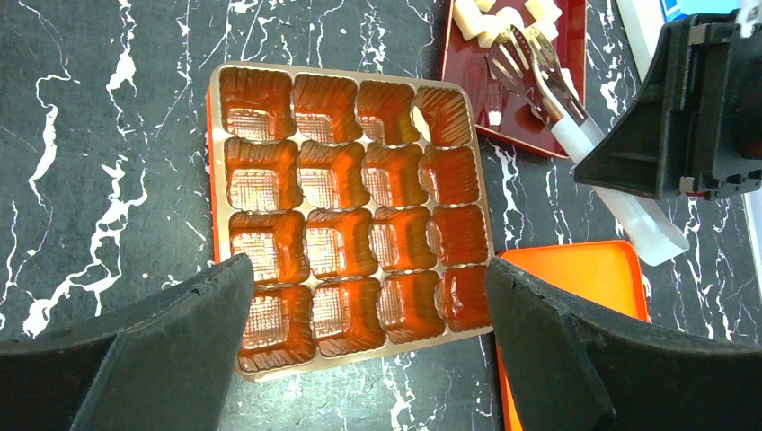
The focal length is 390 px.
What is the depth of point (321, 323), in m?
0.266
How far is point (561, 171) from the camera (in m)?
0.398
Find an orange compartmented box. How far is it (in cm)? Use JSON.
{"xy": [350, 199], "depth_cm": 27.8}
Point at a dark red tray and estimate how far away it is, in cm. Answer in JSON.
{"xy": [519, 130], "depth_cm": 38.2}
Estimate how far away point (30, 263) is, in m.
0.225
